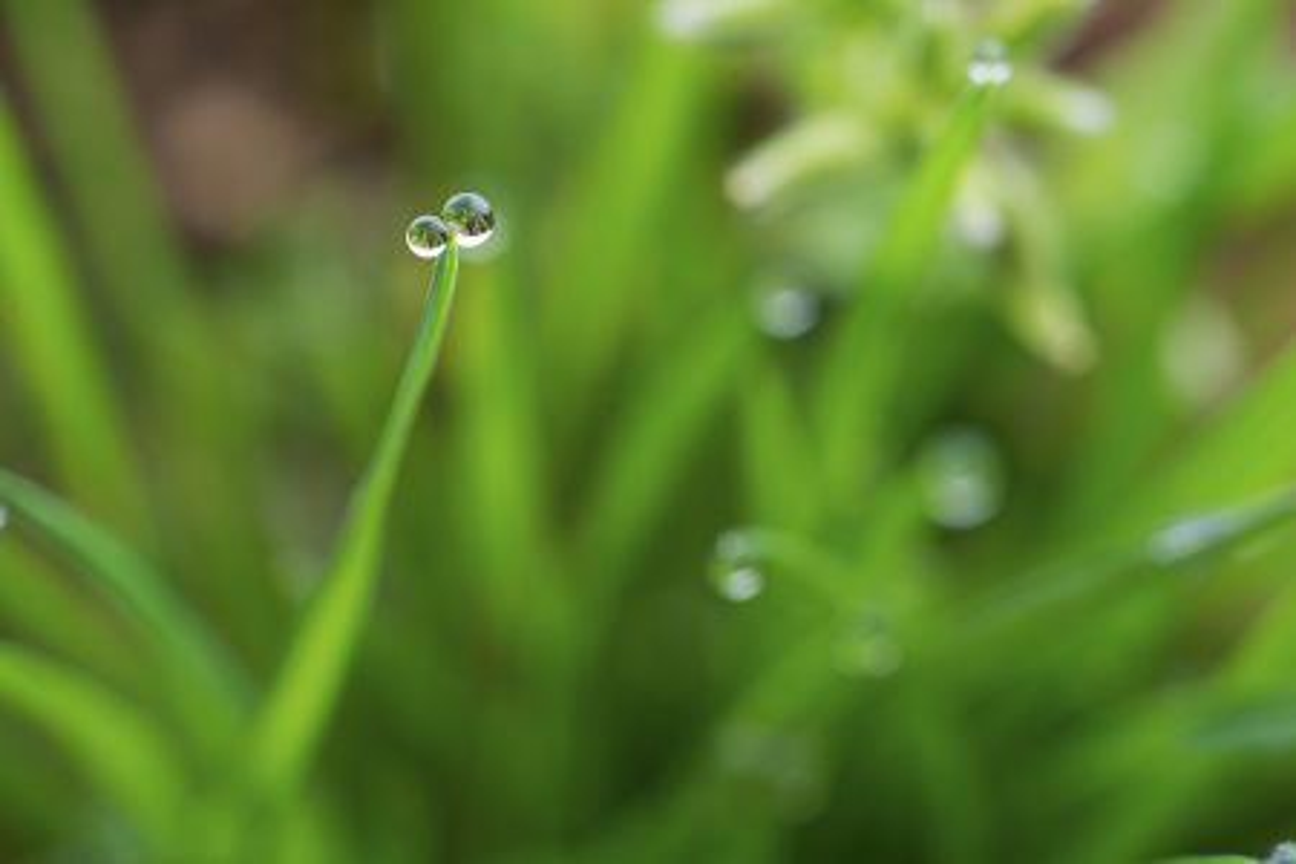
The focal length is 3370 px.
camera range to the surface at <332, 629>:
5 in.
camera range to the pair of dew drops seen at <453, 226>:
5 in.
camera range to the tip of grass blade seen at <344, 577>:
5 in.
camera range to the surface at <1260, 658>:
6 in.
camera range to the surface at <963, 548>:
7 in.
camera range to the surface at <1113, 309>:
7 in.
